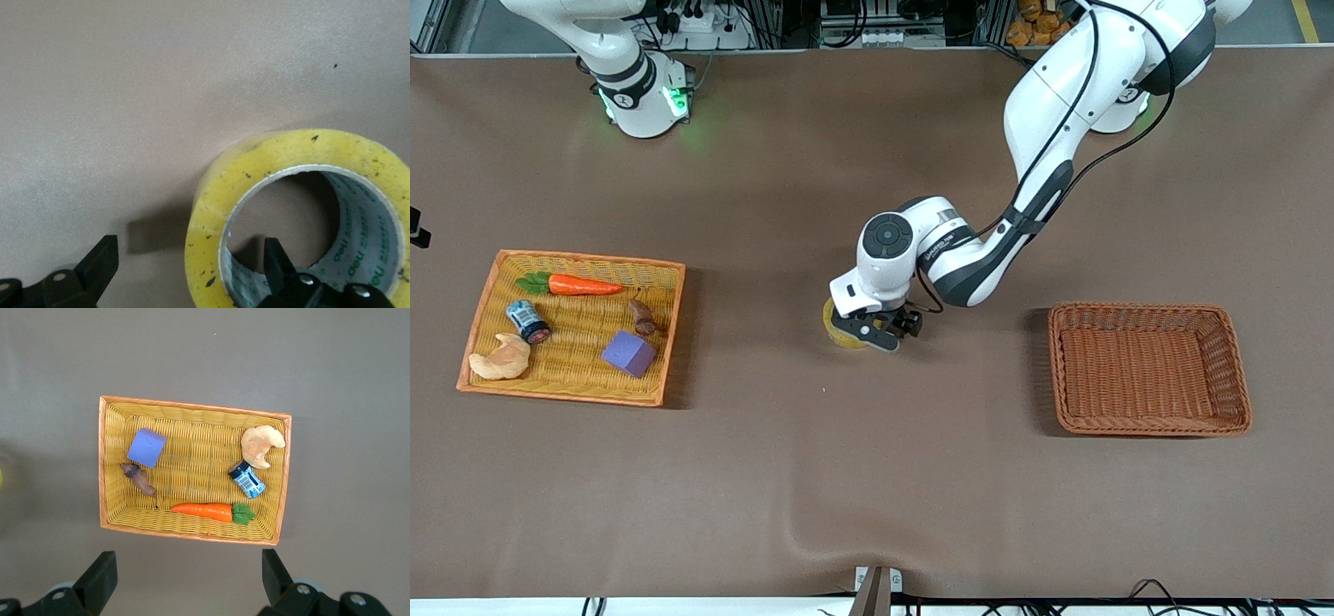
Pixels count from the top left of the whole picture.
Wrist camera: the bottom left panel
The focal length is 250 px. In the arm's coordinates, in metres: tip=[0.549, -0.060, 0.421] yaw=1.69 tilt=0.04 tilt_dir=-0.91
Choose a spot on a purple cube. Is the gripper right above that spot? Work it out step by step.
Purple cube: pixel (146, 446)
Spot straight below the gripper: (206, 464)
Error right in the picture ~ -0.122 m
Error up in the picture ~ 0.047 m
Picture right, in the arm's axes = (cos(yaw), sin(yaw)) = (cos(1.69), sin(1.69)) = (-0.119, 0.993)
Picture up, in the arm's axes = (-sin(yaw), cos(yaw)) = (-0.993, -0.119)
Move = error right * picture right + error up * picture up = -0.122 * (-0.119, 0.993) + 0.047 * (-0.993, -0.119) = (-0.032, -0.127) m
Goal = tip + move = (0.549, -0.060) + (-0.032, -0.127) = (0.517, -0.187) m
Distance to move = sqrt((-0.032)**2 + (-0.127)**2) = 0.131 m
Lined up (within 0.02 m)? 0.131 >= 0.02, so no
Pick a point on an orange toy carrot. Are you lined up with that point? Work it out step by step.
Orange toy carrot: pixel (205, 511)
Spot straight below the gripper: (206, 464)
Error right in the picture ~ -0.005 m
Error up in the picture ~ -0.105 m
Picture right, in the arm's axes = (cos(yaw), sin(yaw)) = (cos(1.69), sin(1.69)) = (-0.119, 0.993)
Picture up, in the arm's axes = (-sin(yaw), cos(yaw)) = (-0.993, -0.119)
Move = error right * picture right + error up * picture up = -0.005 * (-0.119, 0.993) + (-0.105) * (-0.993, -0.119) = (0.105, 0.008) m
Goal = tip + move = (0.549, -0.060) + (0.105, 0.008) = (0.654, -0.052) m
Distance to move = sqrt(0.105**2 + 0.008**2) = 0.105 m
Lined up (within 0.02 m)? 0.105 >= 0.02, so no
